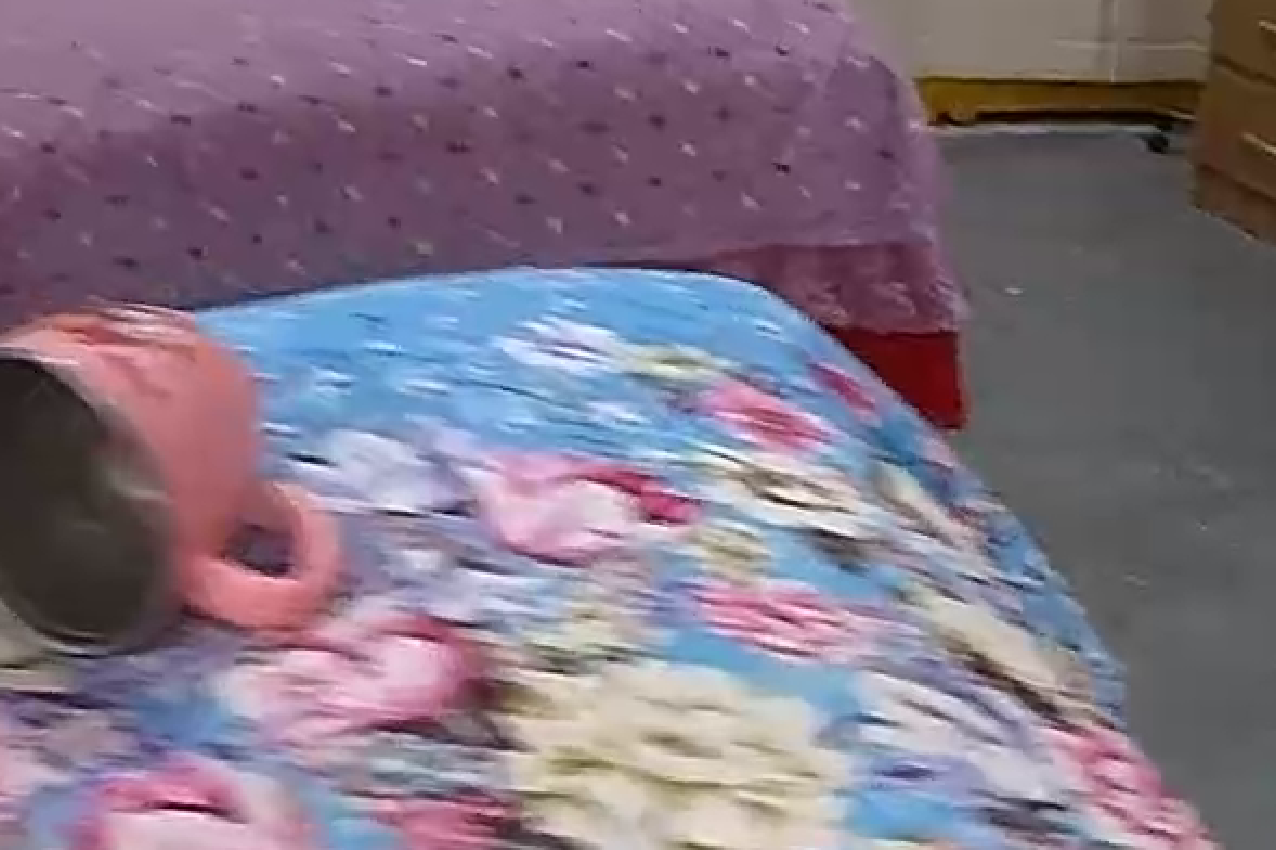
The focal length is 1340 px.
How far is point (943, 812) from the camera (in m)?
0.249
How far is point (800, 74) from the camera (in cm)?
97.9
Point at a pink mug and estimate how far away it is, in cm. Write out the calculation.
Position in the image: (35, 510)
Edge pixels: (108, 306), (146, 640)
Size in pixels = √((146 − 108)² + (640 − 306)²) = 336 px
Physical size ≈ 7.8 cm
Distance from the camera = focal length × physical size / size in pixels = 1340 × 7.8 / 336 = 31.1 cm
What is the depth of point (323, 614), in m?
0.314
